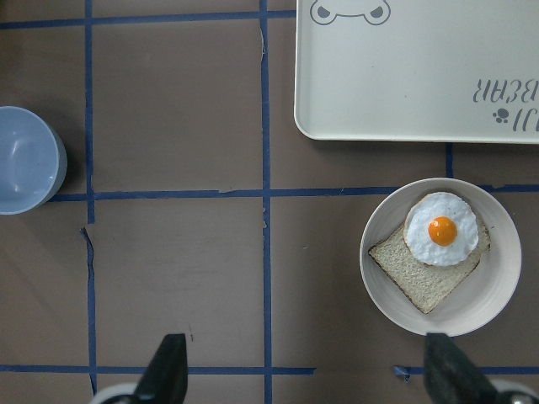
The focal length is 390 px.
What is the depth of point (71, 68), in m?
0.535
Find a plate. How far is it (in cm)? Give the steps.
Pixel: (482, 296)
Edge pixels: (360, 256), (520, 256)
Span in pixels = 520 - 360 = 160 px
Actual span: about 19.9 cm
Distance = focal length * actual span / span in pixels = 390 * 19.9 / 160 = 48.5 cm
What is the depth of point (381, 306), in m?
0.489
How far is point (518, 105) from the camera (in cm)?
50.7
